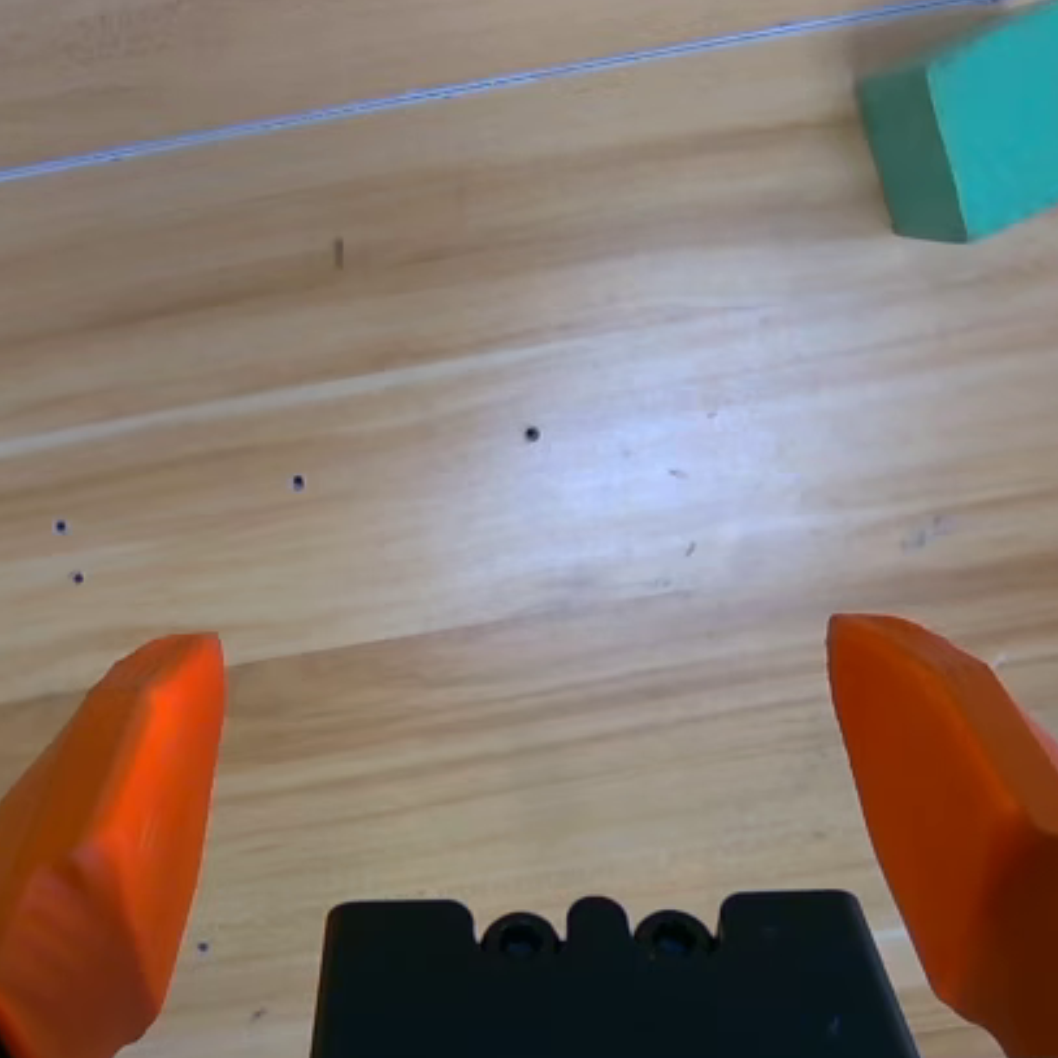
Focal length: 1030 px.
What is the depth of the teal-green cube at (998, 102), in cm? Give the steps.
Actual size ≈ 4.1 cm
Edges: (970, 37), (1044, 209)
Size in the image = √((1044 − 970)² + (209 − 37)²) = 187 px
Distance = focal length × actual size ÷ size in the image = 1030 × 4.1 ÷ 187 = 22.6 cm
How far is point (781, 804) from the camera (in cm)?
33.5
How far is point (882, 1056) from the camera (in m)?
0.065
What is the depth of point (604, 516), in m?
0.297
